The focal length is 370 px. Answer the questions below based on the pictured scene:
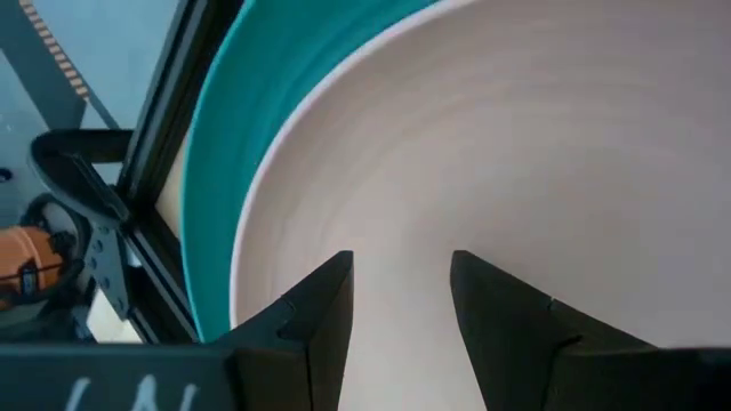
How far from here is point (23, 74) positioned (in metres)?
2.180

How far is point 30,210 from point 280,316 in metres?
3.142

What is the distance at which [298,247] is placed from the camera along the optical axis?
0.462 ft

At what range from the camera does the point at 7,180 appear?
2542 mm

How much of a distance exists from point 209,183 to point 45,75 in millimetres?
2689

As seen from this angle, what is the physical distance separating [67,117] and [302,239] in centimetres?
254.3

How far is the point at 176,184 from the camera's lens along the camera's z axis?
0.246 m

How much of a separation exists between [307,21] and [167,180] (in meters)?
0.169

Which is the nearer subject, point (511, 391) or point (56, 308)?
point (511, 391)

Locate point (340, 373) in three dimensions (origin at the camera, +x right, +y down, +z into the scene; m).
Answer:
(-0.007, 0.039, 0.088)

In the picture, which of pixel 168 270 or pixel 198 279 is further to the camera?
pixel 168 270

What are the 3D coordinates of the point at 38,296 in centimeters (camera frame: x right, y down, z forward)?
(-188.7, 49.8, 209.2)

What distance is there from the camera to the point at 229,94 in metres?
0.148

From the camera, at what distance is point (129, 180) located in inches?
9.59

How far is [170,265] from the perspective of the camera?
243 mm

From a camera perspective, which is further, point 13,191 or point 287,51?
point 13,191

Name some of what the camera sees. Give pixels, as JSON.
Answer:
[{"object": "pink plate", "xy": [548, 150]}]

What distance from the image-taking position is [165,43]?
200 millimetres
